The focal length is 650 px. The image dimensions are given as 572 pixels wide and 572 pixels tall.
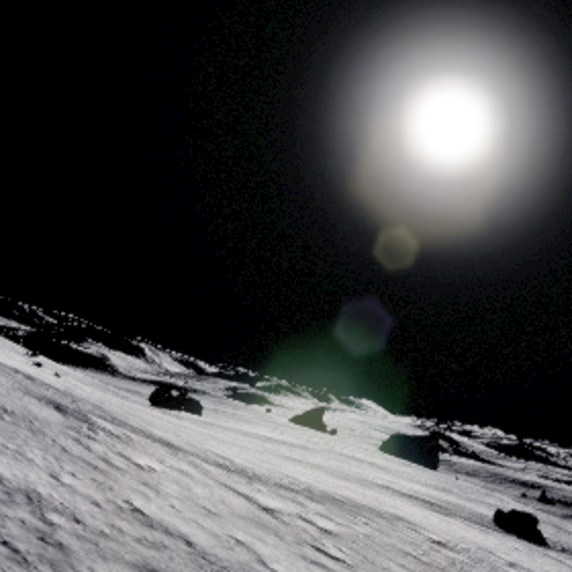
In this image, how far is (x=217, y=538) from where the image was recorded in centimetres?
1416

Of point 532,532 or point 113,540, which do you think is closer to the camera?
point 113,540

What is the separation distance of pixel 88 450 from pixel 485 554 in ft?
56.2

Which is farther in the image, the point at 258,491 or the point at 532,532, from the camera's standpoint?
the point at 532,532

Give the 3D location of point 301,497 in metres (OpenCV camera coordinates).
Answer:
(0.72, 7.45, 22.98)

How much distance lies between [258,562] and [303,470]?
20522 mm

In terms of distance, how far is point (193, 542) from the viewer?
13301 mm

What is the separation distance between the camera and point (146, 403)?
5958cm

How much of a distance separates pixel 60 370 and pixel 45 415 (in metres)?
37.9

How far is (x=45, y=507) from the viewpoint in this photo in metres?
12.2

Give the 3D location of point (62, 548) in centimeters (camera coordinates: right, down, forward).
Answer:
(-335, 411, 1082)

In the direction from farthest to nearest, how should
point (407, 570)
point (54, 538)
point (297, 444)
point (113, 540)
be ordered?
point (297, 444) > point (407, 570) > point (113, 540) > point (54, 538)

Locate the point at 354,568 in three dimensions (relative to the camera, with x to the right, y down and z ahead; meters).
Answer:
(1.78, 6.92, 15.79)

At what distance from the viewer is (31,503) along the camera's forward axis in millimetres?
12179

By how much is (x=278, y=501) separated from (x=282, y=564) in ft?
21.1

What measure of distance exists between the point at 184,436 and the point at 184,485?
11565mm

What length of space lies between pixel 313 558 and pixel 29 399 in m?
10.1

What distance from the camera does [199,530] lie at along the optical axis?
14249 mm

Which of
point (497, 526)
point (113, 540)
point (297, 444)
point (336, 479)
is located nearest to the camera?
point (113, 540)

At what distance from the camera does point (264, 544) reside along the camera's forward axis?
15023mm

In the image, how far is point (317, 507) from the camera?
22.0 m

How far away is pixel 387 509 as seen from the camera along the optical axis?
28.4 m

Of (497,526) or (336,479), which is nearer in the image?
(336,479)
